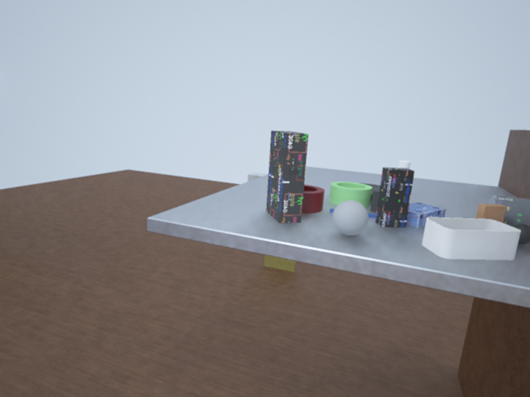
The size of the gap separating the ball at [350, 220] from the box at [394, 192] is 3 in.
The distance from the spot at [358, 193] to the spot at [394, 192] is 6 in.
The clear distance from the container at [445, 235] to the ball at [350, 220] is 4 in.
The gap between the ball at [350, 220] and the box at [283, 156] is 3 in.
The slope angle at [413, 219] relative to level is 90 degrees.
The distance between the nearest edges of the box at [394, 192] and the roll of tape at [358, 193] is 5 in.
